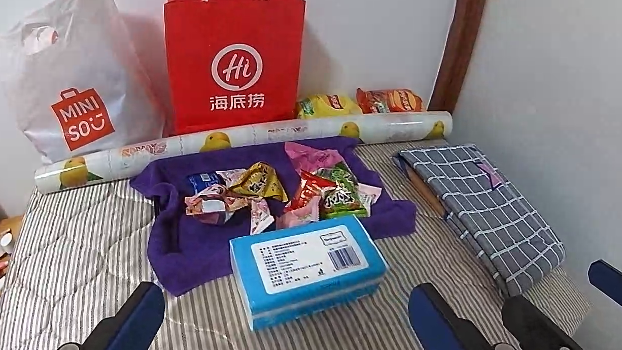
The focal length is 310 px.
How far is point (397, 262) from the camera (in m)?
0.402
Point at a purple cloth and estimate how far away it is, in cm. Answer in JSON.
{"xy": [180, 257], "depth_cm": 33.5}
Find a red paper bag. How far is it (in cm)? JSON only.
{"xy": [234, 48], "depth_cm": 45.3}
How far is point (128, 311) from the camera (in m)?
0.086
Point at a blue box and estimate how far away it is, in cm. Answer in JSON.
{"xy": [301, 271], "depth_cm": 31.1}
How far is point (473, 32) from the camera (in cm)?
61.9
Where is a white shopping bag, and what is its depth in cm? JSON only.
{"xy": [67, 66], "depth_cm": 33.9}
